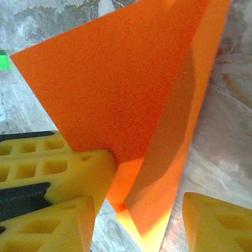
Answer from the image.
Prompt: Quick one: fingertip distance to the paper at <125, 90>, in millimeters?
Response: 52 mm

